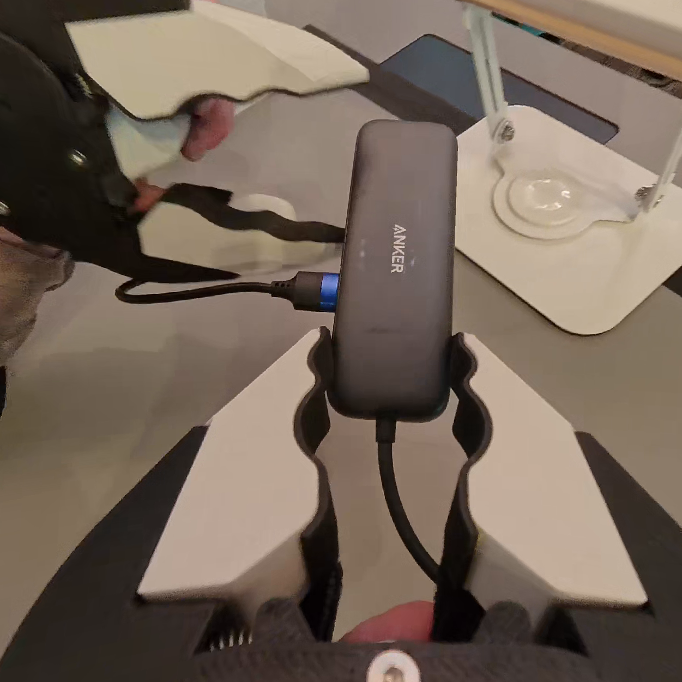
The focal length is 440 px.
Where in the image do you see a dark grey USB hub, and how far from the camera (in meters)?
[397,218], 0.158 meters

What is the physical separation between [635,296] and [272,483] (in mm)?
323

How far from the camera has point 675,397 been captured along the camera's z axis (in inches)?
10.37

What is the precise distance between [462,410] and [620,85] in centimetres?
47.8

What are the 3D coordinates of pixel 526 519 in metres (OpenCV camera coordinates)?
(0.031, 0.030, 0.067)

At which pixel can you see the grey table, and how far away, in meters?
[661, 422], 0.258 meters

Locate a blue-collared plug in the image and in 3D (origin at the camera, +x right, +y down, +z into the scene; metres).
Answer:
(315, 291), at (-0.007, -0.016, 0.157)

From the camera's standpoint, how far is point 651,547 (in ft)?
0.200

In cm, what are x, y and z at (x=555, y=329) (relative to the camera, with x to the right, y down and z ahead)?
(16.0, -0.7, 30.7)

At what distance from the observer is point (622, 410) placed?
267mm

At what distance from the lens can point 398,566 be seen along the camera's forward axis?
253mm

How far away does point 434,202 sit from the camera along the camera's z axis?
0.160 metres

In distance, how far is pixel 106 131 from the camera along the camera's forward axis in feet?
0.602

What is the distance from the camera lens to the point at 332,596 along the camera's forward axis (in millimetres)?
252

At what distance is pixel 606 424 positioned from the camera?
0.265 metres
